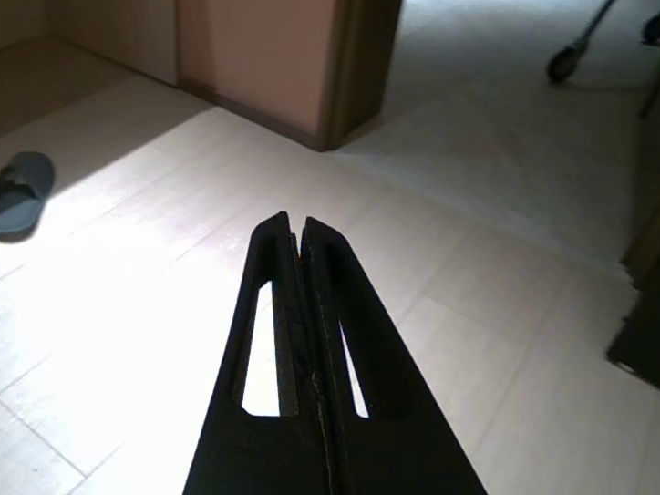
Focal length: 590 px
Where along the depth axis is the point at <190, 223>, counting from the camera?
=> ~114.7 cm.
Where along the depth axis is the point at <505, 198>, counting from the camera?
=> ~137.2 cm.
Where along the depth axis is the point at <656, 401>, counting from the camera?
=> ~98.9 cm.
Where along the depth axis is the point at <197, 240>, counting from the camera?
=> ~111.3 cm.
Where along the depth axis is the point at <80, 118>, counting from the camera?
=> ~136.9 cm.
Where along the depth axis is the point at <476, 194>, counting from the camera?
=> ~136.3 cm.
